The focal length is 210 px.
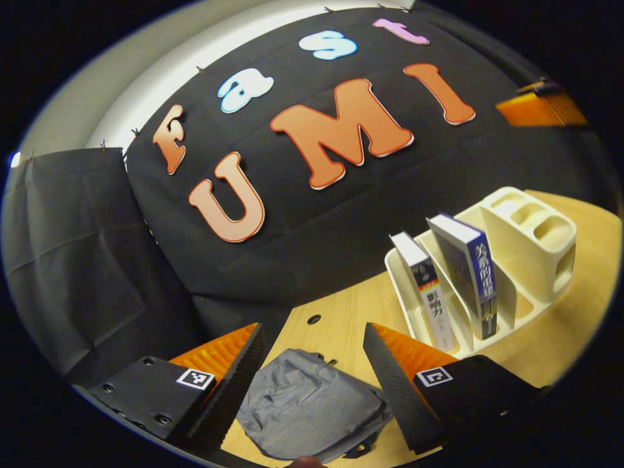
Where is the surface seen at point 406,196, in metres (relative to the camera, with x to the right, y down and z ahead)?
(0.303, -0.137, 0.608)

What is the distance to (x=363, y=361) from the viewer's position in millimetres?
379

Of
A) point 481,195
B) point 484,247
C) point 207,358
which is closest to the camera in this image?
point 207,358

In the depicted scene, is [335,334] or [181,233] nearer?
[335,334]

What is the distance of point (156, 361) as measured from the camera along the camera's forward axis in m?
0.06

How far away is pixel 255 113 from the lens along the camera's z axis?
0.59 meters

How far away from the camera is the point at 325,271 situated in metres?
0.75

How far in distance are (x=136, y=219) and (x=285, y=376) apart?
1025 millimetres

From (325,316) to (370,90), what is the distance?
86.0 centimetres

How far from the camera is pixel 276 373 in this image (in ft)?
1.36

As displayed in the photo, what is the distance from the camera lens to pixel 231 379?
0.07m

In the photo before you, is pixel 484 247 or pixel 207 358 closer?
pixel 207 358

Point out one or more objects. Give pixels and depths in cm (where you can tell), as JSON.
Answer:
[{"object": "white-spined book", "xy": [428, 292], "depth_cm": 24.5}, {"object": "wooden table", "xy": [551, 338]}, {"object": "blue book", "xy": [470, 273], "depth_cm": 22.6}, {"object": "grey schoolbag", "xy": [311, 409]}, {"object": "cream bookshelf", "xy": [534, 244]}]

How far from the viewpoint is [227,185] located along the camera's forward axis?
70.0cm

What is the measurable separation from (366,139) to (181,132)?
75.1 centimetres

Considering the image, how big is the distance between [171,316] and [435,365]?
3.238ft

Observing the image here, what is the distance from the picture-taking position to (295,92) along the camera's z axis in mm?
548

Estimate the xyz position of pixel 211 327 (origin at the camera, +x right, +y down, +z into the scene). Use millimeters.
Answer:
(-528, 559, 900)
